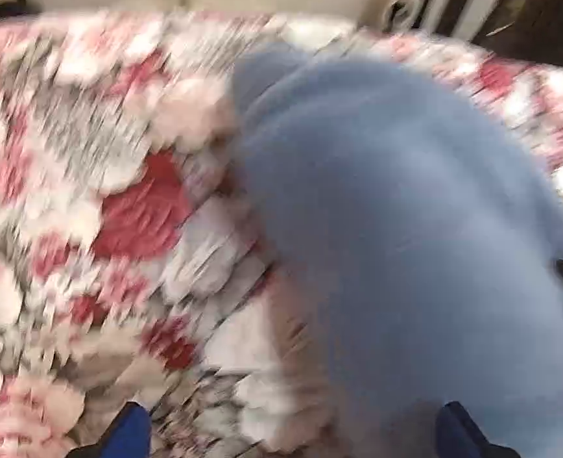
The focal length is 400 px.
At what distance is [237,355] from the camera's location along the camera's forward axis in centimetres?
19.3

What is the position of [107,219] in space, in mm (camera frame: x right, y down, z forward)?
(-103, -8, 222)

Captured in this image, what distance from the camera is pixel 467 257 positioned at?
5.30 inches

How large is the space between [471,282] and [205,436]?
0.141 m

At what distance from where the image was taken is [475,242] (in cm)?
13.8

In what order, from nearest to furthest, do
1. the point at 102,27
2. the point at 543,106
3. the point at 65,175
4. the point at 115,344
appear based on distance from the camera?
the point at 115,344 < the point at 65,175 < the point at 102,27 < the point at 543,106

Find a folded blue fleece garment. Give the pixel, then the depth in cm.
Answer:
(401, 240), 14.6 cm

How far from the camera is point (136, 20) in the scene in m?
0.311

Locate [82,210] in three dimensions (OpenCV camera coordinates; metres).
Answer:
(-0.121, -0.015, 0.222)

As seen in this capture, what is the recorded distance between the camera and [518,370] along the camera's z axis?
0.367 ft

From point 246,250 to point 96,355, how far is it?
0.100 meters

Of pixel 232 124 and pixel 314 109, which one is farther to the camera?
pixel 232 124

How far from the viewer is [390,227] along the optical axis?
149 mm

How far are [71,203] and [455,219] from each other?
0.698 feet

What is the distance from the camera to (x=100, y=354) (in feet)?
0.604

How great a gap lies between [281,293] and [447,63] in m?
0.266

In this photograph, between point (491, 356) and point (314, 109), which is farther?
point (314, 109)

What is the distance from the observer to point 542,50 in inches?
23.82
